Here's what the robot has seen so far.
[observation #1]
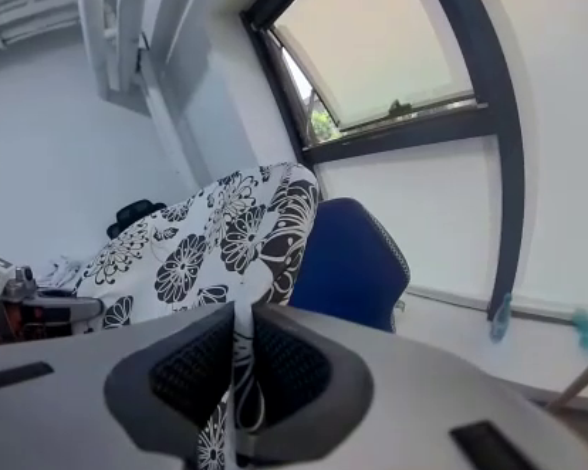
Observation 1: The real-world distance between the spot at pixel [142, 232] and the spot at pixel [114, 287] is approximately 0.086 m.
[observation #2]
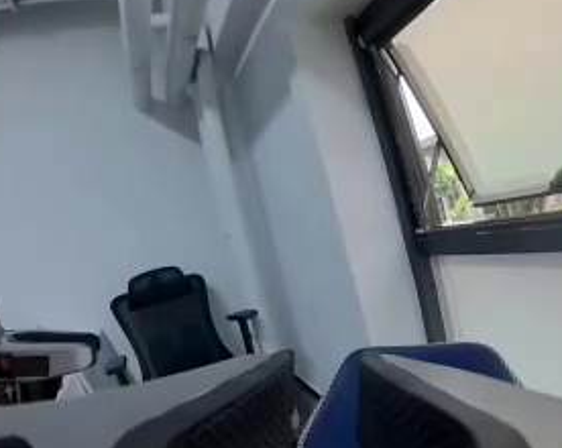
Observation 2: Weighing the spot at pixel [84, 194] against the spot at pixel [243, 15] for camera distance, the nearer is the spot at pixel [243, 15].
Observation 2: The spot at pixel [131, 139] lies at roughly 1.672 m from the camera.
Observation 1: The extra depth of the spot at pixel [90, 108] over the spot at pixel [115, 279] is 0.763 m.
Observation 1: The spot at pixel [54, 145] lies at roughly 0.880 m from the camera.
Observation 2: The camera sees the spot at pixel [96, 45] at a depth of 1.601 m.
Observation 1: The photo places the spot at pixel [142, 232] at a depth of 0.258 m.
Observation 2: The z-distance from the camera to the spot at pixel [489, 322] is 0.864 m.
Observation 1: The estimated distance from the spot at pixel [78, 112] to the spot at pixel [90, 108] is 0.099 m.
